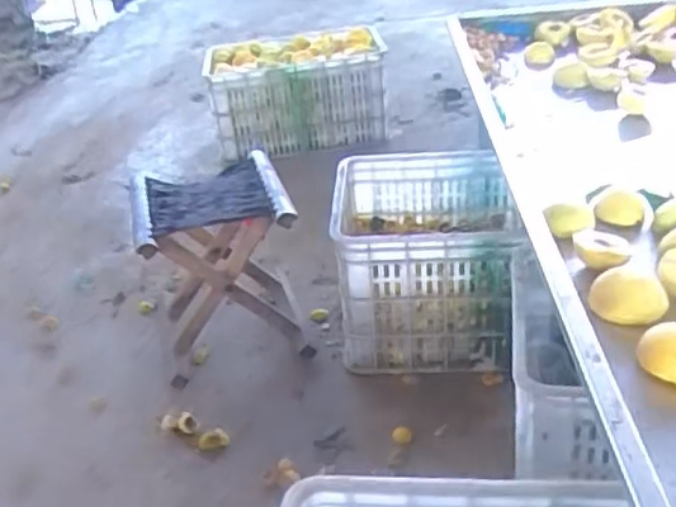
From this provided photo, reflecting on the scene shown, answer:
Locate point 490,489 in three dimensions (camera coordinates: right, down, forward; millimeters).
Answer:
(156, 243, 833)

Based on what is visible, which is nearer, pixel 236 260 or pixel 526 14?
pixel 236 260

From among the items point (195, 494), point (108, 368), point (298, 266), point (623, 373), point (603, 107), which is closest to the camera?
point (623, 373)

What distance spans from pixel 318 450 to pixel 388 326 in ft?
0.824

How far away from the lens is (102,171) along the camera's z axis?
247.3 cm

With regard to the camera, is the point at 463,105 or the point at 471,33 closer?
the point at 471,33

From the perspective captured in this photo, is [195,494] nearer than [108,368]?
Yes

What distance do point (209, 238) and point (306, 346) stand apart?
0.281 m

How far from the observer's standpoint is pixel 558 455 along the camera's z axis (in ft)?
3.375

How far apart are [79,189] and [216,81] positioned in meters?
0.532

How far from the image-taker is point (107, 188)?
90.83 inches

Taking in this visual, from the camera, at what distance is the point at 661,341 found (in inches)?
30.08

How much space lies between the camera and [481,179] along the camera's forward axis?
5.334 feet

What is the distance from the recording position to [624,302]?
847 mm

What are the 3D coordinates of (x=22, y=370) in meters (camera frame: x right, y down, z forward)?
(-0.689, 0.256, 1.714)

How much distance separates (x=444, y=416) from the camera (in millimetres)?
1339

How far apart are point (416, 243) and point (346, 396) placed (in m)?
0.323

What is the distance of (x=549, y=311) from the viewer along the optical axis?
130.9 cm

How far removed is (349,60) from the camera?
2.345 meters

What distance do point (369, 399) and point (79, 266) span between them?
0.891 metres

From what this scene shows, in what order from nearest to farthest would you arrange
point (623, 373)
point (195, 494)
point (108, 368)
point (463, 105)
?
point (623, 373)
point (195, 494)
point (108, 368)
point (463, 105)

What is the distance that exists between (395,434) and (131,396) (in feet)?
1.772

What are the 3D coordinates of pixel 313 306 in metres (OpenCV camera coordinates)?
(-0.051, 0.111, 1.694)
